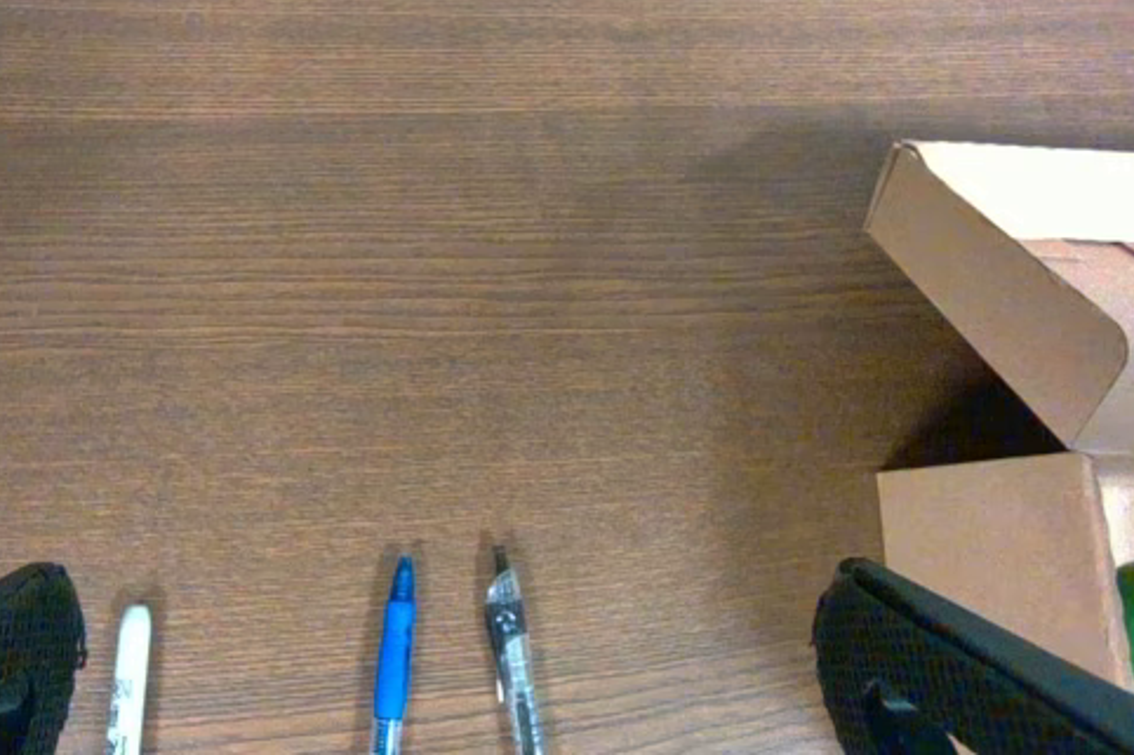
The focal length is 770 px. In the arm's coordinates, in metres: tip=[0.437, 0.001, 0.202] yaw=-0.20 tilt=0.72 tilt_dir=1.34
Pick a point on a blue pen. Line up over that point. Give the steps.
Blue pen: at (394, 673)
Going straight down, the gripper lands at: (440, 560)
Offset right in the picture ≈ -0.016 m
Offset up in the picture ≈ -0.041 m
Picture right, in the arm's axes = (cos(yaw), sin(yaw)) = (cos(-0.20), sin(-0.20)) = (0.980, -0.199)
Picture up, in the arm's axes = (-sin(yaw), cos(yaw)) = (0.199, 0.980)
Move = offset right × picture right + offset up × picture up = -0.016 × (0.980, -0.199) + (-0.041) × (0.199, 0.980) = (-0.024, -0.037) m
Goal = tip + move = (0.437, 0.001) + (-0.024, -0.037) = (0.413, -0.036) m
Length of the move = √((-0.024)² + (-0.037)²) = 0.044 m
Lined up before moving (within 0.02 m)? 0.044 ≥ 0.02, so no
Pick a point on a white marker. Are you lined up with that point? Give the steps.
White marker: at (125, 709)
Going straight down, the gripper lands at: (440, 560)
Offset right in the picture ≈ -0.112 m
Offset up in the picture ≈ -0.053 m
Picture right, in the arm's axes = (cos(yaw), sin(yaw)) = (cos(-0.20), sin(-0.20)) = (0.980, -0.199)
Picture up, in the arm's axes = (-sin(yaw), cos(yaw)) = (0.199, 0.980)
Move = offset right × picture right + offset up × picture up = -0.112 × (0.980, -0.199) + (-0.053) × (0.199, 0.980) = (-0.120, -0.030) m
Goal = tip + move = (0.437, 0.001) + (-0.120, -0.030) = (0.317, -0.029) m
Length of the move = √((-0.120)² + (-0.030)²) = 0.124 m
Lined up (within 0.02 m)? 0.124 ≥ 0.02, so no
